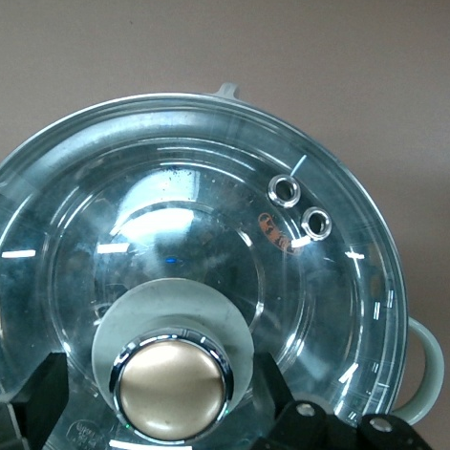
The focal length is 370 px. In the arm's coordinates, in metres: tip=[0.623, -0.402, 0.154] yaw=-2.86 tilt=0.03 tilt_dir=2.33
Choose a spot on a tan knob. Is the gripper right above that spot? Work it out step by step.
Tan knob: at (168, 389)
Where the gripper would land: (160, 364)
Error right in the image ≈ 0.004 m
Error up in the image ≈ 0.008 m (as if seen from straight overhead; perspective puts the point's pixel below the landing spot)
Image right, in the arm's axes = (cos(yaw), sin(yaw)) = (cos(-2.86), sin(-2.86)) = (-0.961, -0.278)
Image up, in the arm's axes = (-sin(yaw), cos(yaw)) = (0.278, -0.961)
Move = error right × image right + error up × image up = 0.004 × (-0.961, -0.278) + 0.008 × (0.278, -0.961) = (-0.002, -0.009) m
Target = tip + move = (0.623, -0.402) + (-0.002, -0.009) = (0.621, -0.411) m
Length of the move = √((-0.002)² + (-0.009)²) = 0.009 m
Lined up (within 0.02 m)? 0.009 < 0.02, so yes
